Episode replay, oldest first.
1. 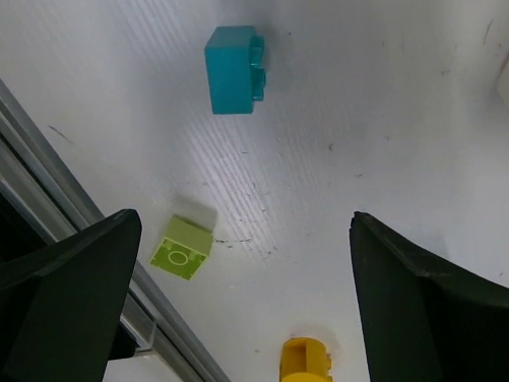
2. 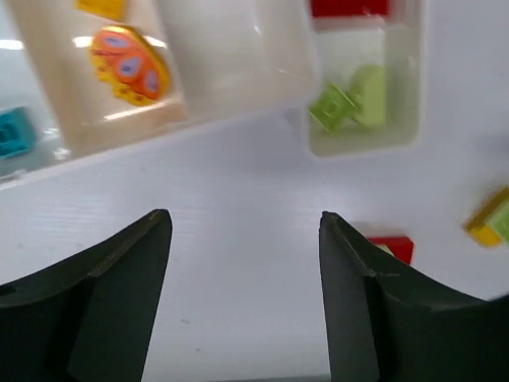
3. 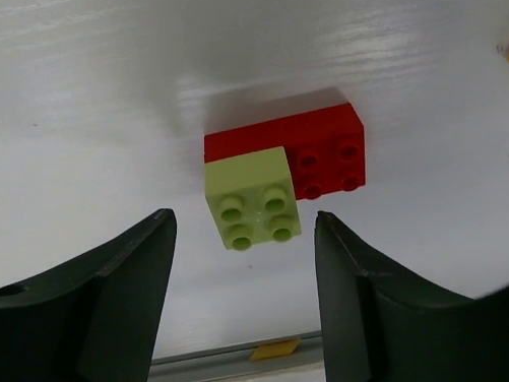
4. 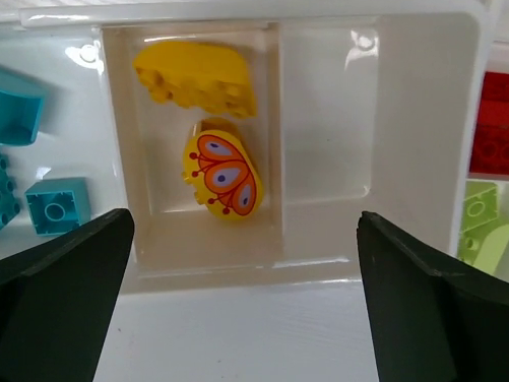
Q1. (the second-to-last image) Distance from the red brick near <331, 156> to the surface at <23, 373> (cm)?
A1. I get 12.4 centimetres.

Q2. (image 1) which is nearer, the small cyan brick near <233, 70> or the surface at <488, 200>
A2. Should be the small cyan brick near <233, 70>.

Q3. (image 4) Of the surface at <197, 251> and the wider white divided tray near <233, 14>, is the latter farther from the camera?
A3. Nope

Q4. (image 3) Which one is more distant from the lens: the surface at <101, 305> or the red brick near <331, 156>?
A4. The more distant is the red brick near <331, 156>.

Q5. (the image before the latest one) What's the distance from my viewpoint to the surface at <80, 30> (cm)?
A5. About 13.5 centimetres.

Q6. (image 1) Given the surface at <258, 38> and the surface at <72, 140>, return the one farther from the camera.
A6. The surface at <72, 140> is the farther one.

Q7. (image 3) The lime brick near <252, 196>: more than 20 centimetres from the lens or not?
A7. Nope

